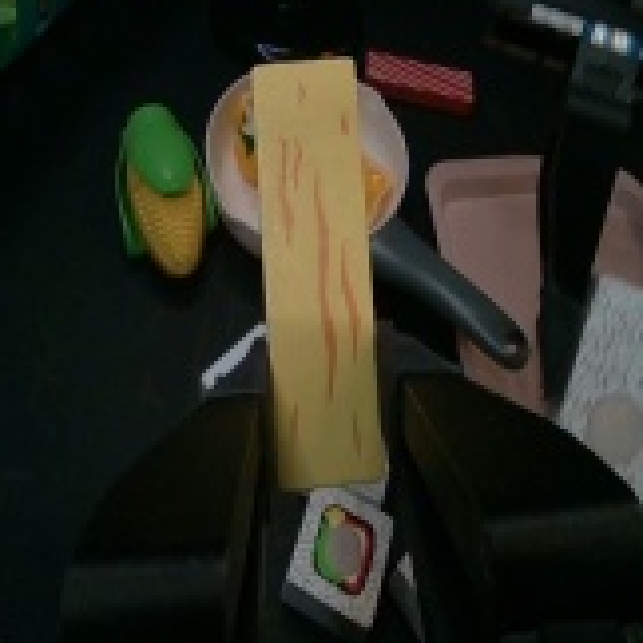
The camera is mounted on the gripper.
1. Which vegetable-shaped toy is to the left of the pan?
The toy corn
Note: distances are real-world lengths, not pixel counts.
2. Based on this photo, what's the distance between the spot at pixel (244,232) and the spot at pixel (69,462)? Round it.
Roughly 5 inches
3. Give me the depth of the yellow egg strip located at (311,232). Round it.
Roughly 5 inches
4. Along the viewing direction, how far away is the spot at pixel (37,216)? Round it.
Roughly 15 inches
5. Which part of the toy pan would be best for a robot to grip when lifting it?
Its grey handle
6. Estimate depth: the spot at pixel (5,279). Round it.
Roughly 14 inches
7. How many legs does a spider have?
Eight
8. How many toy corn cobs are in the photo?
One
